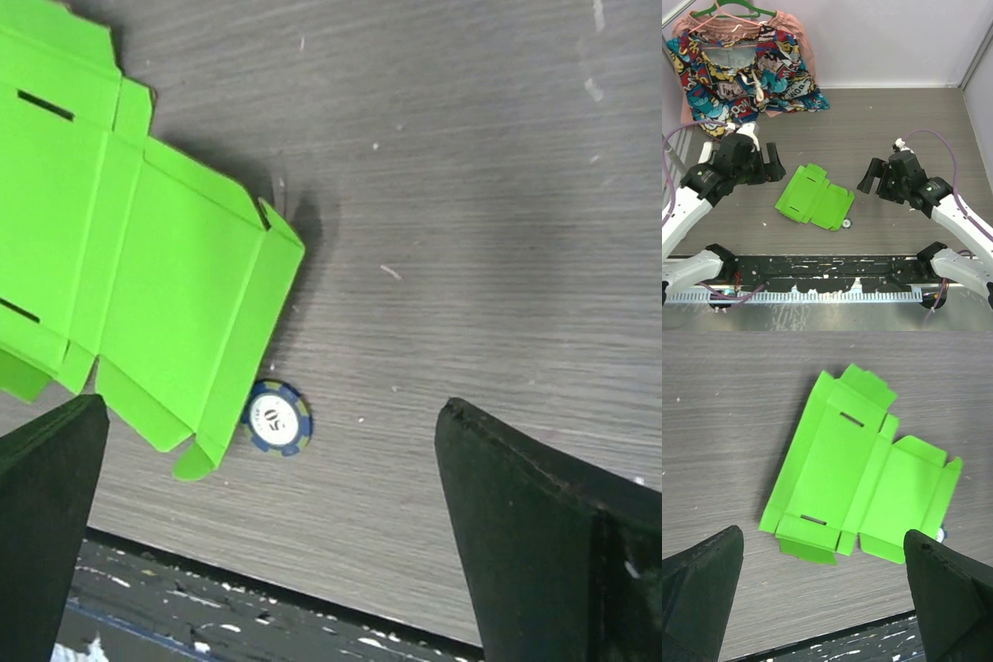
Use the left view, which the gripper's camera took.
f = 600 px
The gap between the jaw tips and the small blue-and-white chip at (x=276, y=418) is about 14.5 cm.
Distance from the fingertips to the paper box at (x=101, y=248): 20.2 cm.
